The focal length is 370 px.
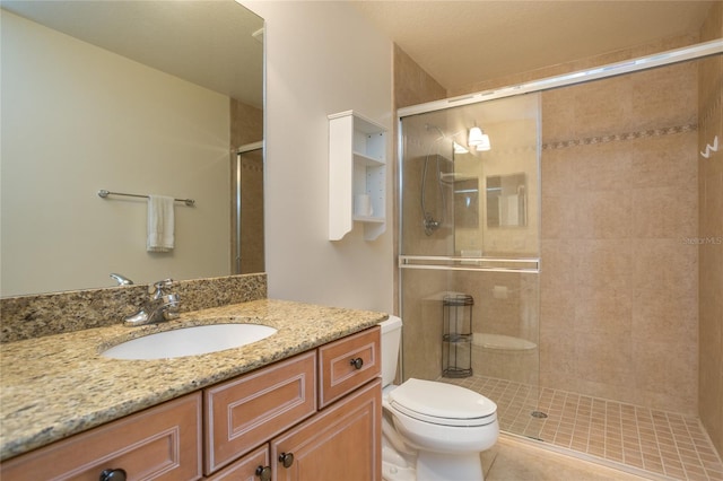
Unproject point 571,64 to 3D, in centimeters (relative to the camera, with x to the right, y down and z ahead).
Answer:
(154, -129, 271)

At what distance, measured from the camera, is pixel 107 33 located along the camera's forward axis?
1.06m

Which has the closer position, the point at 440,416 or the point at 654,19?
the point at 440,416

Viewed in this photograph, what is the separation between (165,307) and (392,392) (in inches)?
41.5

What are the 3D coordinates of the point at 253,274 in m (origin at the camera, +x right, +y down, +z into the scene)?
(-0.41, 0.13, 1.42)

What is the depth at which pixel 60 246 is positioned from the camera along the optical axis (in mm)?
950

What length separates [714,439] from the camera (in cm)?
196

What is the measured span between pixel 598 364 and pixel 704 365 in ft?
1.91

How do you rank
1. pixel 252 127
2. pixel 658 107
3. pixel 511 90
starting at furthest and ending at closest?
pixel 658 107
pixel 511 90
pixel 252 127

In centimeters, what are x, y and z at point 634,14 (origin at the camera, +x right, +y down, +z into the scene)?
(154, -128, 208)

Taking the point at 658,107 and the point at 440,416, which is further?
the point at 658,107

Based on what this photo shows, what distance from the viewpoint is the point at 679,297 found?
2369mm

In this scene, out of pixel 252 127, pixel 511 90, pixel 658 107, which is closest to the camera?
pixel 252 127

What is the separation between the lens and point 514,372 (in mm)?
2408

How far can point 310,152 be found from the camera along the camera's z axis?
5.59 ft

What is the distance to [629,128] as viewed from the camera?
251 centimetres

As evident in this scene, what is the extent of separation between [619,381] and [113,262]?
120 inches

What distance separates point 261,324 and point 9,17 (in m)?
0.97

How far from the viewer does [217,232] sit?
1351mm

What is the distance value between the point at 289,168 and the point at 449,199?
130 centimetres

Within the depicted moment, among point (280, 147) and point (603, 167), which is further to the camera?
point (603, 167)

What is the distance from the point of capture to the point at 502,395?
7.67 feet

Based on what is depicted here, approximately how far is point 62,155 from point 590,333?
309 cm
